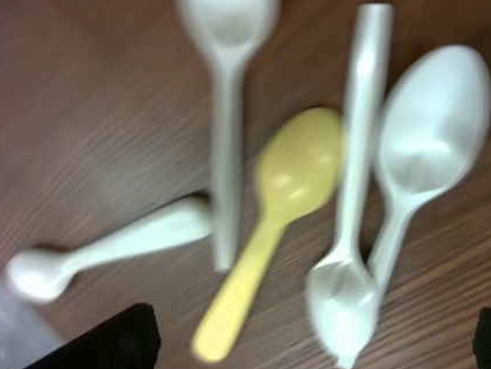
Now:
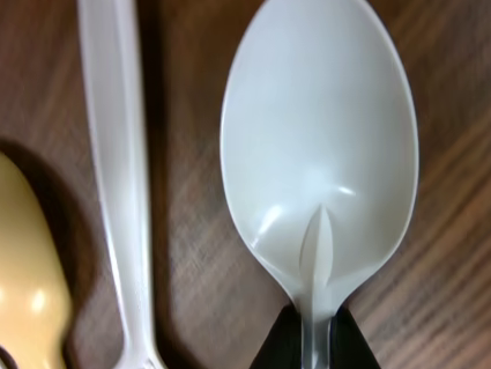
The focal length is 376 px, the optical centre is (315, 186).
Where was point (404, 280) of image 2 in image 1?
[488, 241]
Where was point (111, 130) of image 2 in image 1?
[373, 113]
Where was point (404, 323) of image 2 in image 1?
[477, 265]
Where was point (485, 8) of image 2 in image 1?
out of view
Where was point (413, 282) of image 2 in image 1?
out of view
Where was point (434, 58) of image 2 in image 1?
out of view
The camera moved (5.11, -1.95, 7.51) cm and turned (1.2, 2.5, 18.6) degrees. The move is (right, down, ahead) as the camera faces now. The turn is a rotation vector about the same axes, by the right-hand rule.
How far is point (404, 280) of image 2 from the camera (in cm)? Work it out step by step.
Match in image 1: (488, 241)
Lens distortion: small
Corrected for the turn = (488, 241) rotated by (-1.2, -2.5, -18.6) degrees = (479, 193)
Shift in y = 193 - 280 = -87 px
Pixels from centre = 193 - 186 = 7 px
Depth = (focal length * move down - pixels from centre * move ahead) / shift = (376 * (-1.95) - 7 * 7.51) / (-87) = (-733.2 - 52.57) / (-87) = -785.77 / (-87) = 9.0 cm
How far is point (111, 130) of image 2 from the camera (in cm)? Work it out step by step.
Match in image 1: (373, 113)
Lens distortion: small
Corrected for the turn = (373, 113) rotated by (-1.2, -2.5, -18.6) degrees = (332, 109)
Shift in x = 332 - 111 = 221 px
Pixels from centre = 332 - 315 = 17 px
Depth = (focal length * move right - pixels from centre * move ahead) / shift = (376 * 5.11 - 17 * 7.51) / 221 = (1921.36 - 127.67) / 221 = 1793.69 / 221 = 8.1 cm
